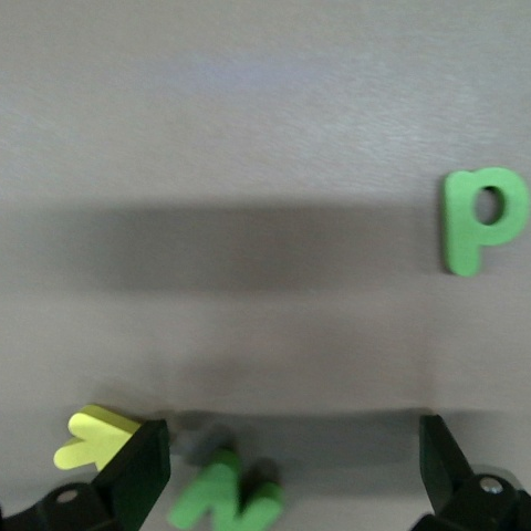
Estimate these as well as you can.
Centering the tool tip on the green letter seen at (228, 496) calls for a sideways translation of 0.022 metres to the left.
Judging by eye, the green letter seen at (228, 496) is 0.144 metres from the camera.
